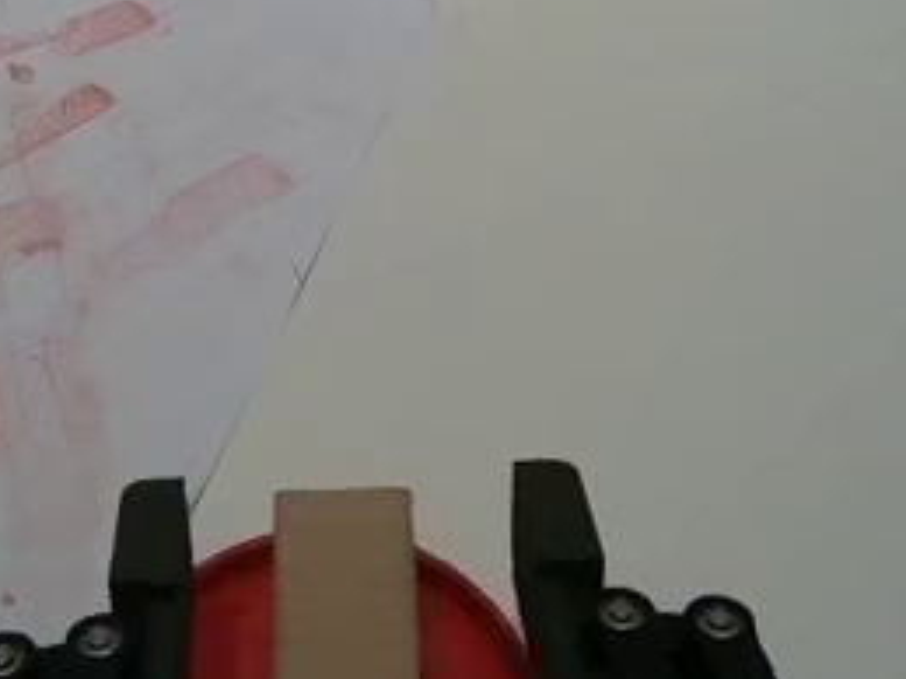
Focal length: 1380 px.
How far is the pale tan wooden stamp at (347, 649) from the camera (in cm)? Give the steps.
True size ≈ 1.6 cm
Edges: (278, 649), (418, 649)
Size in the image = 418 - 278 = 140 px
Distance from the camera = focal length * true size / size in the image = 1380 * 1.6 / 140 = 15.8 cm
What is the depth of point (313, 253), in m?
0.259
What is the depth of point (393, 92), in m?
0.282
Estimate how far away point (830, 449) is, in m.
0.229
